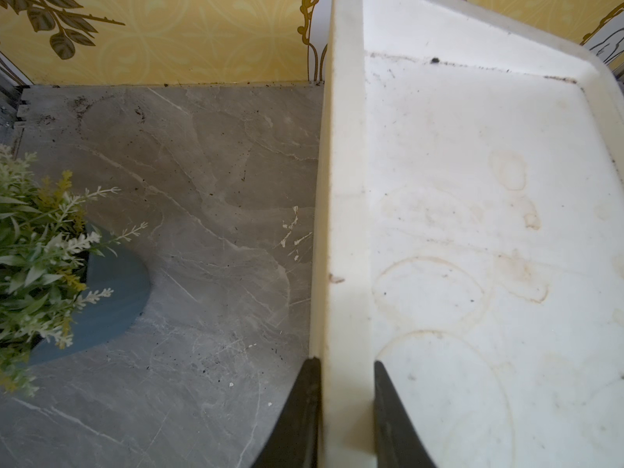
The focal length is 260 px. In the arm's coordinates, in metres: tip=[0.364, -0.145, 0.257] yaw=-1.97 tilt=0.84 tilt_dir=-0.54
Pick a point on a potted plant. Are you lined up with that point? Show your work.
Potted plant: pixel (36, 262)
Spot straight below the gripper: (337, 376)
Error right in the picture: about -0.179 m
Error up in the picture: about 0.055 m
Picture right, in the arm's axes = (cos(yaw), sin(yaw)) = (cos(-1.97), sin(-1.97)) = (-0.389, -0.921)
Picture up, in the arm's axes = (-sin(yaw), cos(yaw)) = (0.921, -0.389)
Move = error right * picture right + error up * picture up = -0.179 * (-0.389, -0.921) + 0.055 * (0.921, -0.389) = (0.120, 0.143) m
Target = tip + move = (0.364, -0.145) + (0.120, 0.143) = (0.484, -0.002) m
Length of the move = sqrt(0.120^2 + 0.143^2) = 0.187 m
Lined up (within 0.02 m)? 0.187 >= 0.02, so no
